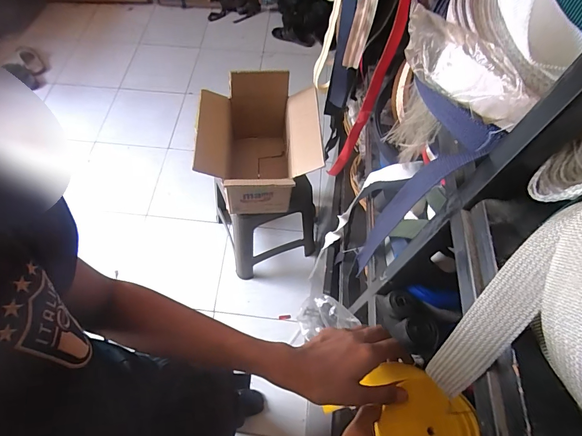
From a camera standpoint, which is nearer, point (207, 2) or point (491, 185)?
point (491, 185)

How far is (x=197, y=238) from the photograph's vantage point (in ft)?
5.139

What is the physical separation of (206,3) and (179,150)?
106.9 cm

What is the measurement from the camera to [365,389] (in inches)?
14.05

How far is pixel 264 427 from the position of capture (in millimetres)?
1184

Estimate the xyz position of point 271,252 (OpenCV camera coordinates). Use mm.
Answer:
(-81, 137, 1339)

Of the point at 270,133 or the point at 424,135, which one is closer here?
the point at 424,135

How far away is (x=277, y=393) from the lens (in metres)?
1.238

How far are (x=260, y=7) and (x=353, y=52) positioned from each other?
6.227 feet

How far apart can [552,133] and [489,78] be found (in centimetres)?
5.3

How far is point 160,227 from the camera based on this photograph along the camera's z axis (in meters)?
1.546

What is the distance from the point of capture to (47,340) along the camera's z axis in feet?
0.696

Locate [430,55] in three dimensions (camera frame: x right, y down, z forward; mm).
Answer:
(99, -116, 252)

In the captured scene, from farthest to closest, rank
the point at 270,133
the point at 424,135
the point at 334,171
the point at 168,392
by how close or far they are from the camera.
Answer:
the point at 270,133 > the point at 334,171 > the point at 168,392 > the point at 424,135

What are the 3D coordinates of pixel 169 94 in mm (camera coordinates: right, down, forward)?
(-700, -711, 1904)

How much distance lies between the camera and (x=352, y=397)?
1.150 ft

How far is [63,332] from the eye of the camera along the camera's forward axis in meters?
0.226

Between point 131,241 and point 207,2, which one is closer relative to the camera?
point 131,241

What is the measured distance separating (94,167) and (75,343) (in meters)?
1.665

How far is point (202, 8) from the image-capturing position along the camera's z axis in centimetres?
210.8

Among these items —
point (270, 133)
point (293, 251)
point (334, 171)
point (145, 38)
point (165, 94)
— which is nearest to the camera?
point (334, 171)

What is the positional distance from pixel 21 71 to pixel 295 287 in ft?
6.448

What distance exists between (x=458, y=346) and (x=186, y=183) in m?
1.594
